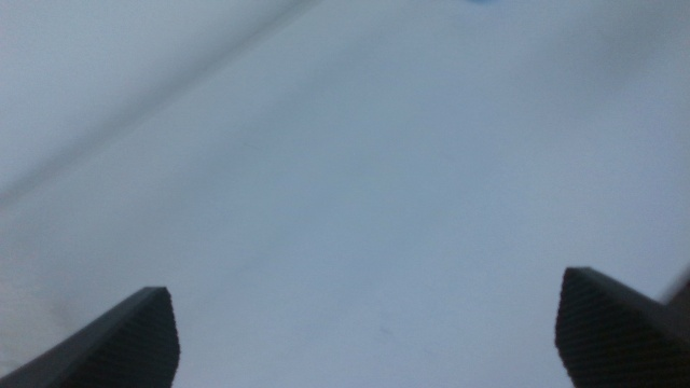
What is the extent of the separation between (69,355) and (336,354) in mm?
397

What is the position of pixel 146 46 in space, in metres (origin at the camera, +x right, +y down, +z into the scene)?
(-0.251, -0.184, 0.602)

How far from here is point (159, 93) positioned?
658 millimetres

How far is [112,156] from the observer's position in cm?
58.4

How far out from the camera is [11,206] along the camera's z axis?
577 mm

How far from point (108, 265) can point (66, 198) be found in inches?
4.26

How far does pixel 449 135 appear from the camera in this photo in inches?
20.73

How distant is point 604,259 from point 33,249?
594 millimetres

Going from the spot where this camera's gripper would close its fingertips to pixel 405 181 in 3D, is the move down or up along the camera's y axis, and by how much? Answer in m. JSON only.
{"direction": "up", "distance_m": 0.045}

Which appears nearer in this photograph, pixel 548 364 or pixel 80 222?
pixel 548 364

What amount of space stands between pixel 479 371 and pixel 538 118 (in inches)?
10.46

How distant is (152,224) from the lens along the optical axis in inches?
21.22

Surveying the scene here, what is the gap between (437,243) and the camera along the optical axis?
0.484 m

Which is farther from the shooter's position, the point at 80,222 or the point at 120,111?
the point at 120,111

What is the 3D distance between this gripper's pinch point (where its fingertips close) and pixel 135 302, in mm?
52

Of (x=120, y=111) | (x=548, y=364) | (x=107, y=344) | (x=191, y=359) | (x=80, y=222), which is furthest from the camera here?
(x=120, y=111)

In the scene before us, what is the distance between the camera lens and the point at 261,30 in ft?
2.092

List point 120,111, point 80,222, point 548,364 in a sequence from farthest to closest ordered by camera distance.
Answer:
point 120,111 → point 80,222 → point 548,364

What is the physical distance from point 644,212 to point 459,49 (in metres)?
0.263

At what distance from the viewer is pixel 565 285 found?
0.340 ft

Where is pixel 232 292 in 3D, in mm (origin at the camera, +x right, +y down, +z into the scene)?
(-122, 99, 504)

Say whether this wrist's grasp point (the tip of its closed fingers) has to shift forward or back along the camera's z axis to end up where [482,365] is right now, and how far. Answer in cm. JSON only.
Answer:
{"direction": "forward", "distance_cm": 31.1}

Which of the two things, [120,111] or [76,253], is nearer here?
[76,253]

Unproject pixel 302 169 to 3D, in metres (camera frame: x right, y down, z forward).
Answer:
(-0.053, -0.030, 0.540)

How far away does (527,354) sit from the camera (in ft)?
1.401

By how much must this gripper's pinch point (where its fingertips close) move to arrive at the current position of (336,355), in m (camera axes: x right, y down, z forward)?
(-0.016, 0.121, 0.343)

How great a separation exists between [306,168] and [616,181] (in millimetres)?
312
